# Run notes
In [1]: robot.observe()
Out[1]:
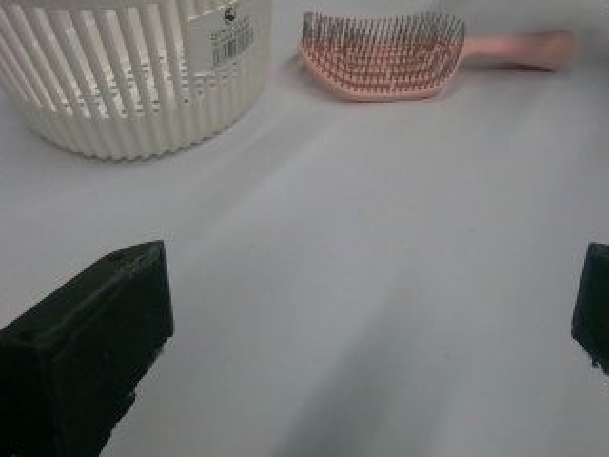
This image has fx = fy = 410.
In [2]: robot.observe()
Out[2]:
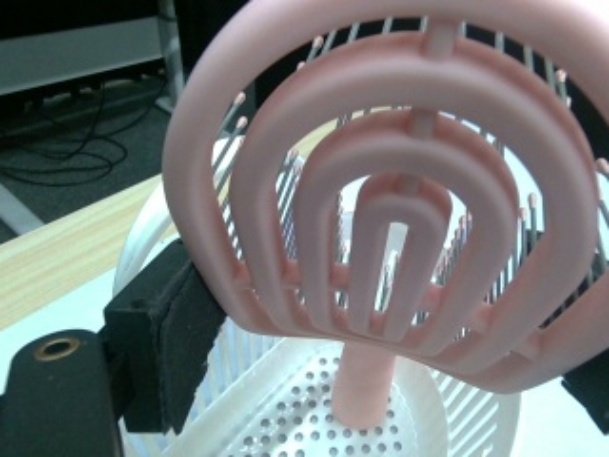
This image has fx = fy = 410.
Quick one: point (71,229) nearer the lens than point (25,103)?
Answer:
Yes.
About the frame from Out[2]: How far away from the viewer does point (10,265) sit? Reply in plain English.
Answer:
The depth is 31.2 centimetres.
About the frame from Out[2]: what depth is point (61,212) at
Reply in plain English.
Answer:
Somewhere near 131.0 centimetres.
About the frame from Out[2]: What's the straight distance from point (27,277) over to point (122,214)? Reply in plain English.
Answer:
Somewhere around 8.4 centimetres.
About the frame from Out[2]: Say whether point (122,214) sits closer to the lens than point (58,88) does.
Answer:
Yes.
